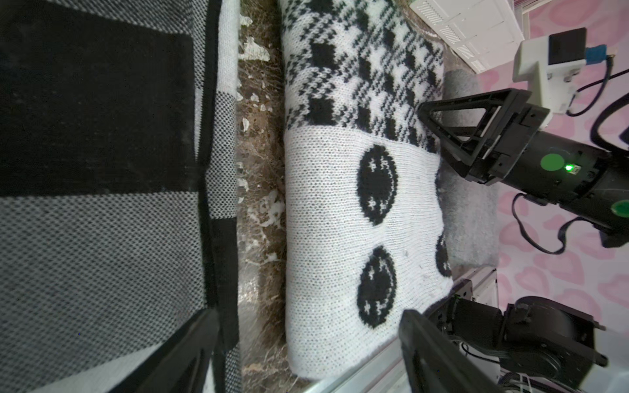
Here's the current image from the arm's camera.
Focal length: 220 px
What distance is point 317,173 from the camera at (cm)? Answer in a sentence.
From where the picture was taken, point 317,173 is about 16.5 centimetres away.
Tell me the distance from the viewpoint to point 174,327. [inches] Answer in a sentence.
Point 174,327 is at a depth of 4.7 inches.
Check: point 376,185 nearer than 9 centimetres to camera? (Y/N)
N
